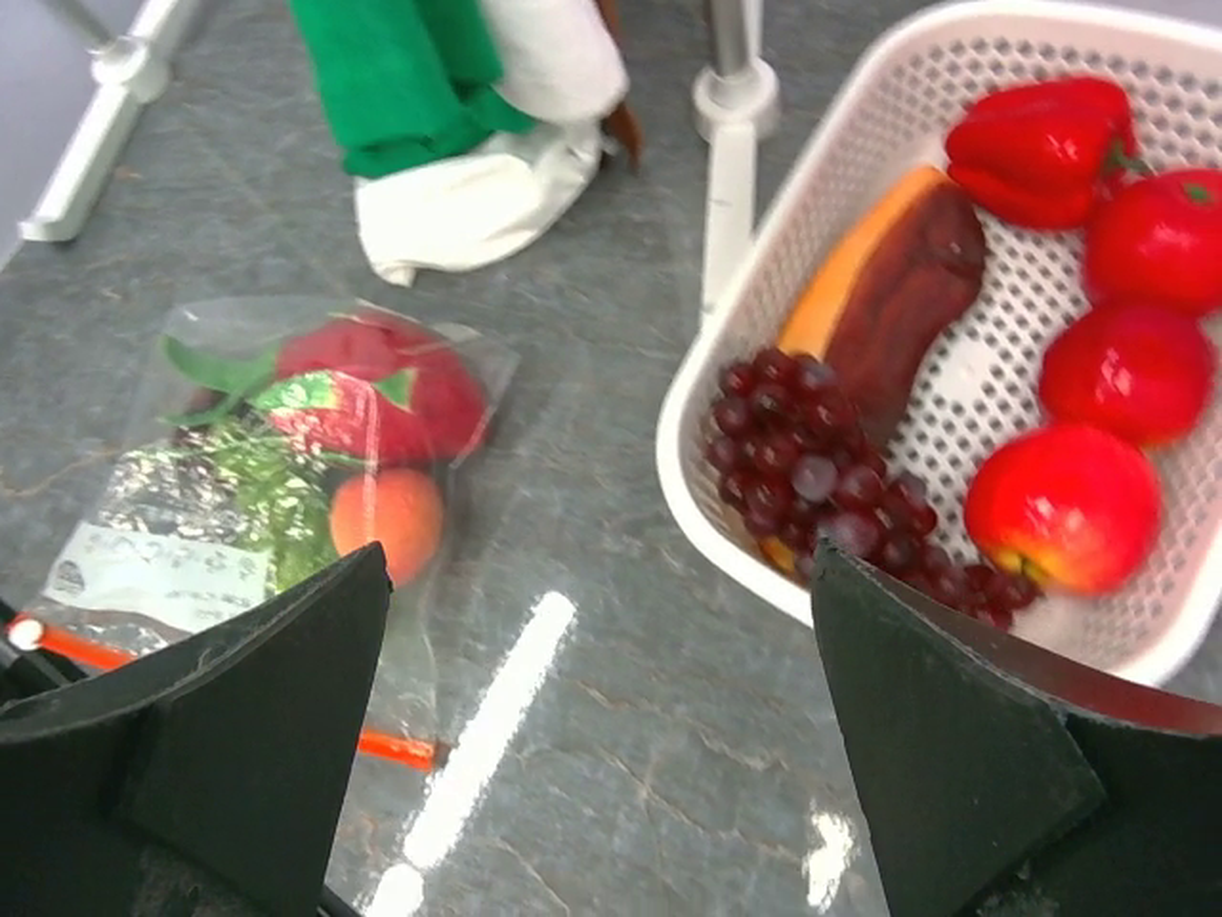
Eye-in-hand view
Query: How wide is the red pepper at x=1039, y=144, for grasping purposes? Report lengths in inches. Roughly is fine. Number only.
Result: 3
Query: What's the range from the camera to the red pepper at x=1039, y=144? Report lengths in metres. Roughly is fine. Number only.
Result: 0.39
